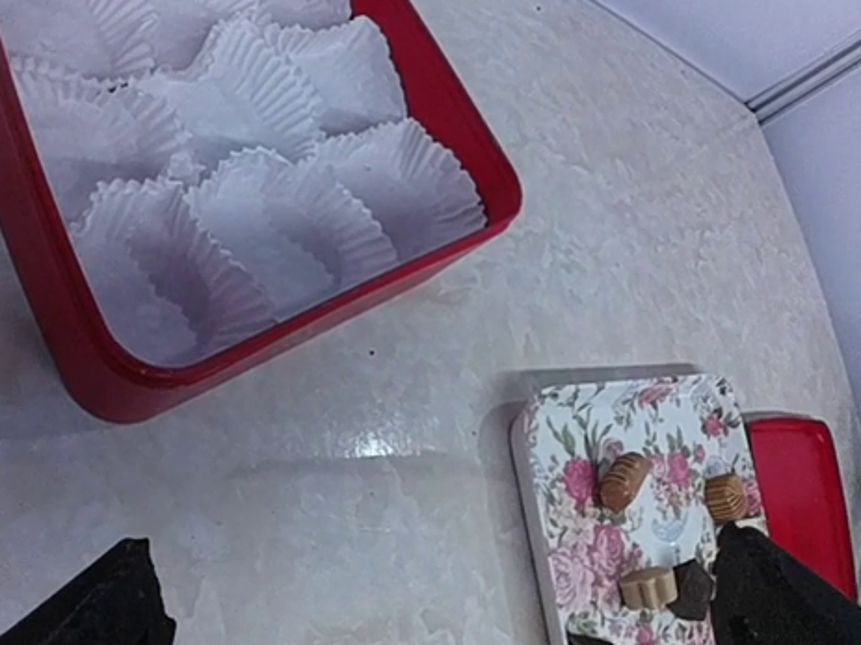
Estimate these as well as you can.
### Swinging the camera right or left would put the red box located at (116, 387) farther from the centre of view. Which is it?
right

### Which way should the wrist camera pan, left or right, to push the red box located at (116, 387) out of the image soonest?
right

